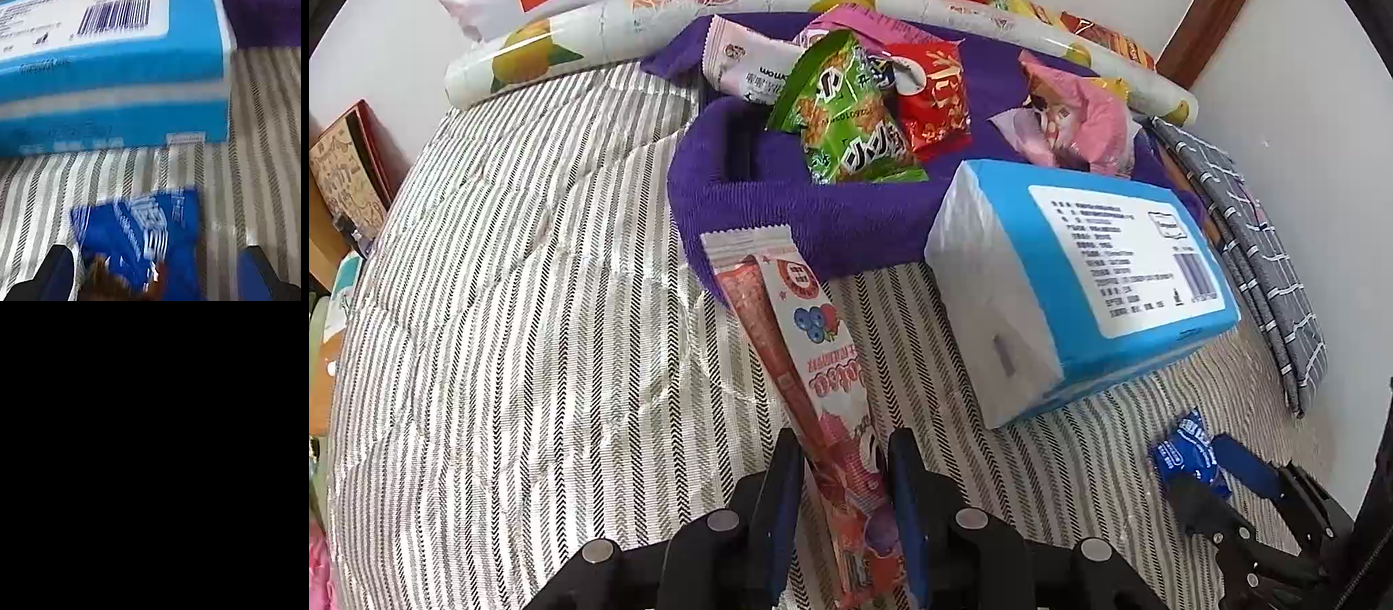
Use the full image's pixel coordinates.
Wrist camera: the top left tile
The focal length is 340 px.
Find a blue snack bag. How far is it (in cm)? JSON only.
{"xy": [150, 270], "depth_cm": 10.8}
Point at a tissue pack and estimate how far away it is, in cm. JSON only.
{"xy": [84, 61], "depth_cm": 12.5}
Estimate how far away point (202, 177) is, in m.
0.15
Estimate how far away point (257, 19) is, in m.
0.19
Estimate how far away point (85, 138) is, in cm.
15.9
